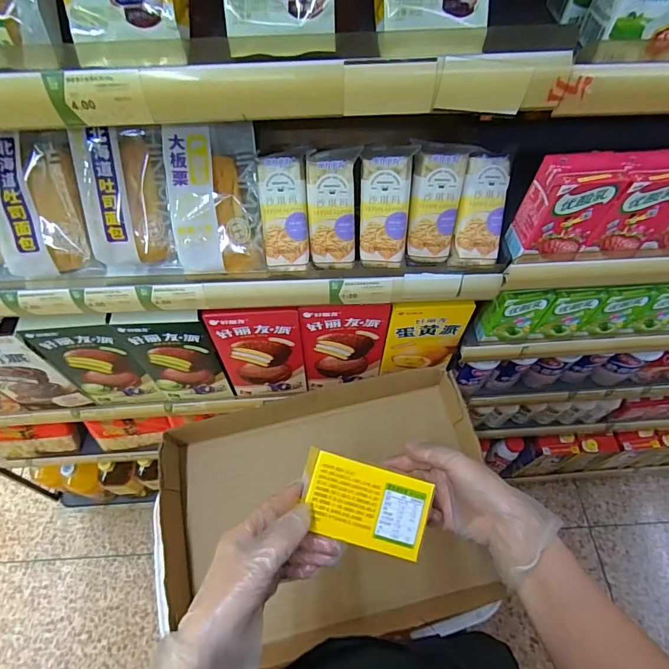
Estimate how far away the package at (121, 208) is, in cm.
44.7
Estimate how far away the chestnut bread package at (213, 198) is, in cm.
43.9
